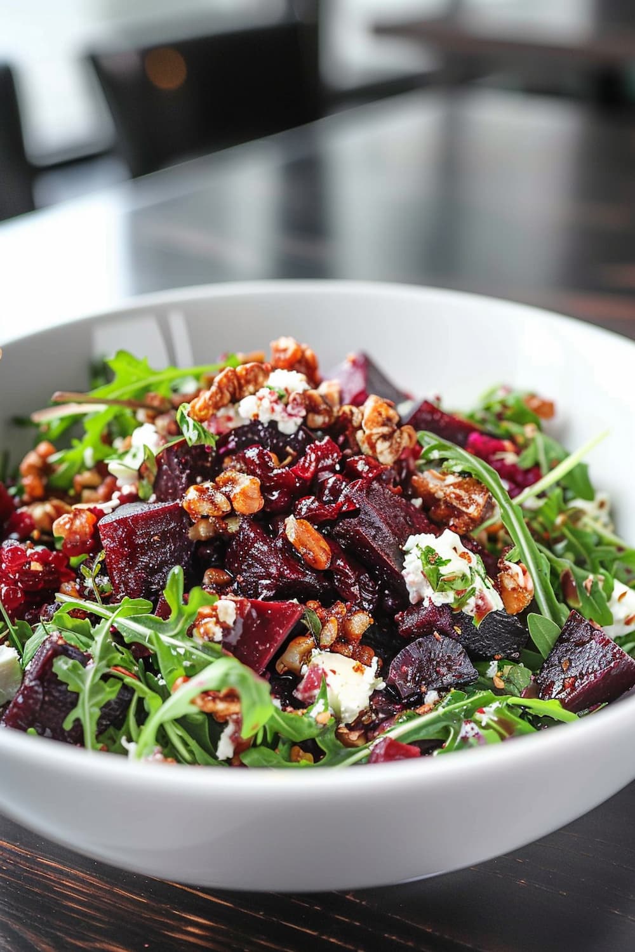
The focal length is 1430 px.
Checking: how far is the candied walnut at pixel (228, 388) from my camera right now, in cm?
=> 36.2 cm
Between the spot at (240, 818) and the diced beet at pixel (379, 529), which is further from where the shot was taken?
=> the diced beet at pixel (379, 529)
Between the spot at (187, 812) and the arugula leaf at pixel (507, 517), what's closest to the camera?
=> the spot at (187, 812)
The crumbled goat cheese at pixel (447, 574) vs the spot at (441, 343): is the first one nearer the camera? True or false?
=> true
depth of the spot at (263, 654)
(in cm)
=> 30.3 cm
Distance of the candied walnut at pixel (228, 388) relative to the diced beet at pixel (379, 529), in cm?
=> 6.1 cm
